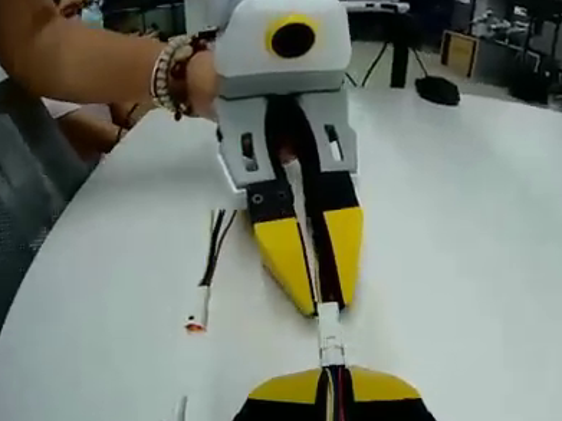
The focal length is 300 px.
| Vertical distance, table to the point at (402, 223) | 0 in |
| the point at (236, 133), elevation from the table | 3 in |
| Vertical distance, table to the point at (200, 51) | 4 in |
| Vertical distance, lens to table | 5 in |
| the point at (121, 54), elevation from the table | 5 in |
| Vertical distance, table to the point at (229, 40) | 5 in |
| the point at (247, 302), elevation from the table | 0 in |
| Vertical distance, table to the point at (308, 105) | 3 in |
